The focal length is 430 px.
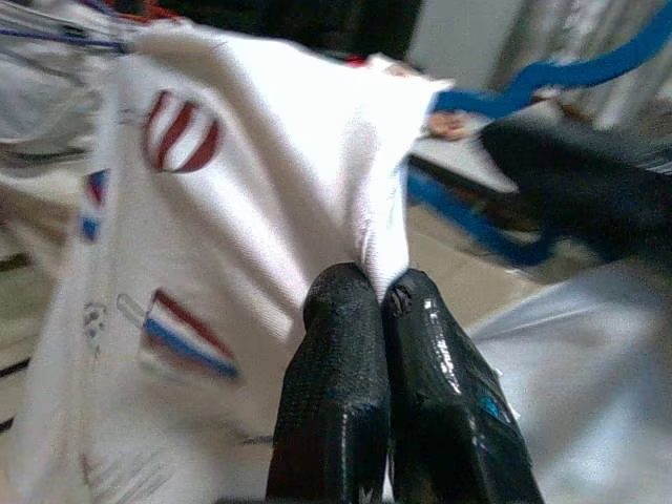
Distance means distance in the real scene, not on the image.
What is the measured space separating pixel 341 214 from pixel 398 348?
0.036m

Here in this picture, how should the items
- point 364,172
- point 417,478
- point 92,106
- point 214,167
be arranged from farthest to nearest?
point 92,106 → point 214,167 → point 364,172 → point 417,478

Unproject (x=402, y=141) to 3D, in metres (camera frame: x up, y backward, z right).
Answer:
(0.027, -0.101, 0.015)

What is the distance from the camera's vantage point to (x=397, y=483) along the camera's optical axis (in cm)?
6.7

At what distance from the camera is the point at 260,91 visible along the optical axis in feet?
0.395

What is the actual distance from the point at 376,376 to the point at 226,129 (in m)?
0.098

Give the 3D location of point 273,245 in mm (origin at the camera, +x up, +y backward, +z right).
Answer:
(3, -114, -18)

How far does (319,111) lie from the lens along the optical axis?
11.4 cm

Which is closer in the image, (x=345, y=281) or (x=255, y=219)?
(x=345, y=281)

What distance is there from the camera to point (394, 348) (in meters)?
0.070

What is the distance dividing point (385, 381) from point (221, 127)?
0.332 ft

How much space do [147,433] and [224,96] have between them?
0.155 metres

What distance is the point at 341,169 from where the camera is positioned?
101mm

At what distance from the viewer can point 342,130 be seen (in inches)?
4.26

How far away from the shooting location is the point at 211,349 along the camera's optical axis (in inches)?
6.13

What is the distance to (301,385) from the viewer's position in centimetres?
6.3

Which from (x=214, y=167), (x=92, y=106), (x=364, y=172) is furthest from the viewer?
(x=92, y=106)

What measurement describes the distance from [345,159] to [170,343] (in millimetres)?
119

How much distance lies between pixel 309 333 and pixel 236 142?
77 millimetres

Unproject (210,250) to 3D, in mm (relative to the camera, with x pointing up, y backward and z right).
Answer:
(2, -134, -41)

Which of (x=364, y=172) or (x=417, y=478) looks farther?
(x=364, y=172)

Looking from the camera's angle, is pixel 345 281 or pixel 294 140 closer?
pixel 345 281

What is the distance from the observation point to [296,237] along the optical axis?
109 mm
